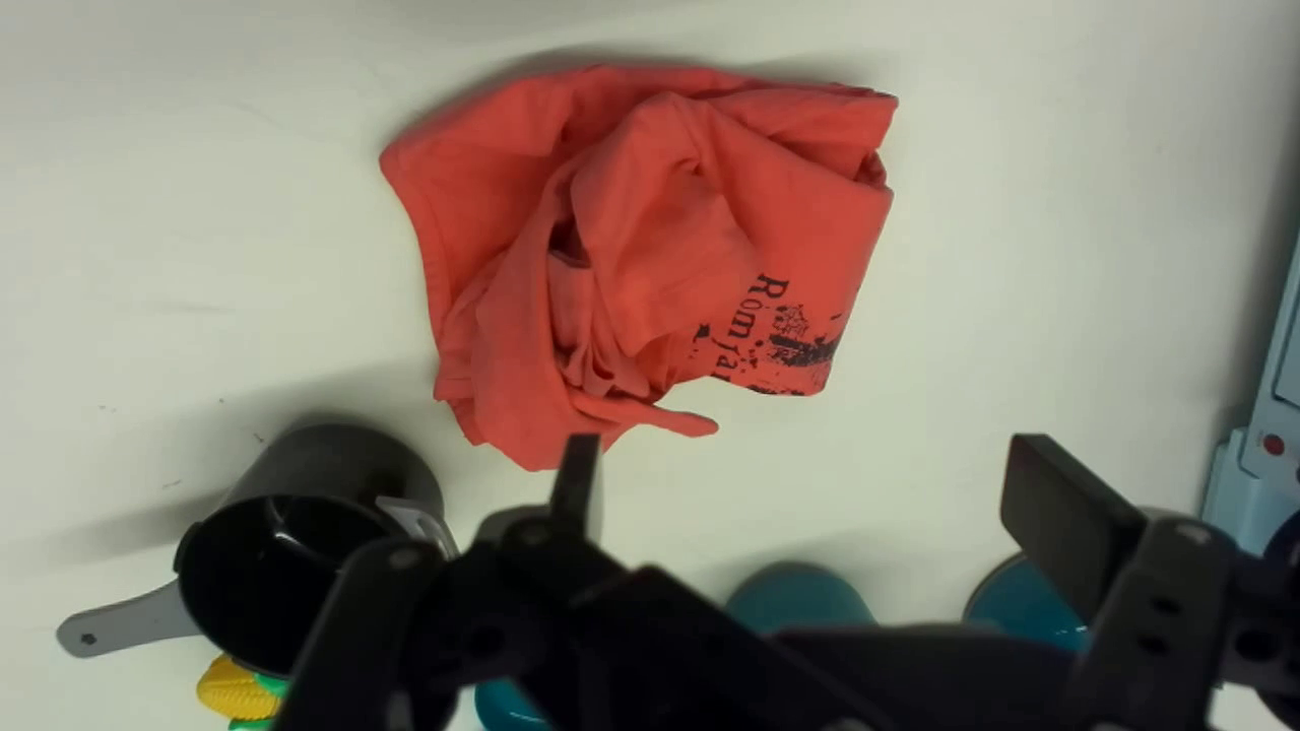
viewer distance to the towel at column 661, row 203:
0.33 metres
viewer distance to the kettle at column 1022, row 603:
0.51 metres
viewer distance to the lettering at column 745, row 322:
0.40 metres
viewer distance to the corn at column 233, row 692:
0.42 metres
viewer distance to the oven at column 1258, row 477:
0.47 metres
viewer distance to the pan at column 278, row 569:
0.42 metres
